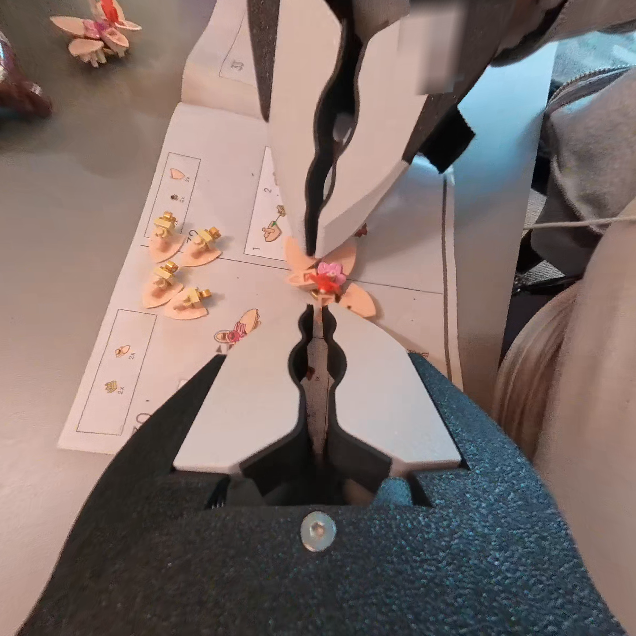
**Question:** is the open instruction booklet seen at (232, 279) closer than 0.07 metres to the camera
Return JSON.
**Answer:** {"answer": false}

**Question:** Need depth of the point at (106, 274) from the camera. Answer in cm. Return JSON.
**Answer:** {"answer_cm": 14.6}

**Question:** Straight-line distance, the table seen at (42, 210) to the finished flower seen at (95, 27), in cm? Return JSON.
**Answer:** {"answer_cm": 11.8}

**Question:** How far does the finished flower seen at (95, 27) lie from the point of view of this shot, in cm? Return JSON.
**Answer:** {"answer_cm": 17.8}

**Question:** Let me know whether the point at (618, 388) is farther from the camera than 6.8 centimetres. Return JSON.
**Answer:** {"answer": true}

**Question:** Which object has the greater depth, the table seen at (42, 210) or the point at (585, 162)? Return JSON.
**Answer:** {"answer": "point at (585, 162)"}

